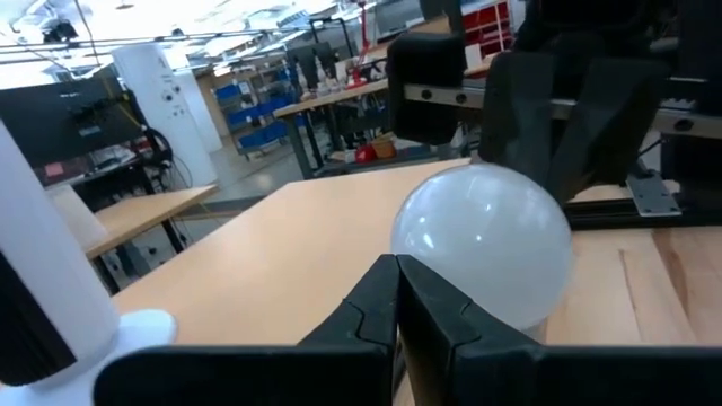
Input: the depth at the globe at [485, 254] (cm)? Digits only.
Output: 10.9
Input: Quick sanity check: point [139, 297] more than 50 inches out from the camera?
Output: No.
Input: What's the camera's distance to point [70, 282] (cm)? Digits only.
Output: 54.3
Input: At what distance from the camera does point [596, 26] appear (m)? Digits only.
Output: 0.171
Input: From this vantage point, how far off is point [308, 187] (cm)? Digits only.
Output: 127.8
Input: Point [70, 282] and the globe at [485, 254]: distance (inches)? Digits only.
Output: 25.7
